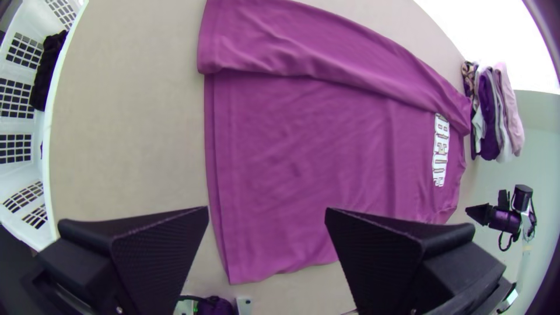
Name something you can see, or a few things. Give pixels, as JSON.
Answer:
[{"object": "white basket", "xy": [37, 135]}]

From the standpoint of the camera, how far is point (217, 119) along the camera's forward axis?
0.687ft

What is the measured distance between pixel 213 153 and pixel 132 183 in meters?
0.105

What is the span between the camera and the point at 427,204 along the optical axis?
0.336 m

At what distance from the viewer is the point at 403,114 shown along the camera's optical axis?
278 mm

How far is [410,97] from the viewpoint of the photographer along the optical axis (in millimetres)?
275

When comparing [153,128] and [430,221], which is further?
[430,221]

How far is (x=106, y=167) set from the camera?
183 mm

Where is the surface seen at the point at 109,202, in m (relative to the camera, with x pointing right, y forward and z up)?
(-0.193, 0.188, -0.051)

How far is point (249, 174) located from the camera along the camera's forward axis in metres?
0.227

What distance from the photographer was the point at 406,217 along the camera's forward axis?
31.6 cm

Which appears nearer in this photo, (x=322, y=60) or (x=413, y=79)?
(x=322, y=60)

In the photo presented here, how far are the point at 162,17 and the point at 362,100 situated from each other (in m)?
0.287

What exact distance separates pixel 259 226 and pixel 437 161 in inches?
16.29

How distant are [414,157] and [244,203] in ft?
1.027

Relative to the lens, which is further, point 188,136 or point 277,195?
point 277,195

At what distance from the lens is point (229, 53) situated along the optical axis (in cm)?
19.0

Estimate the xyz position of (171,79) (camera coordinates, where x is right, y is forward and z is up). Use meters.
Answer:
(-0.104, 0.191, 0.091)
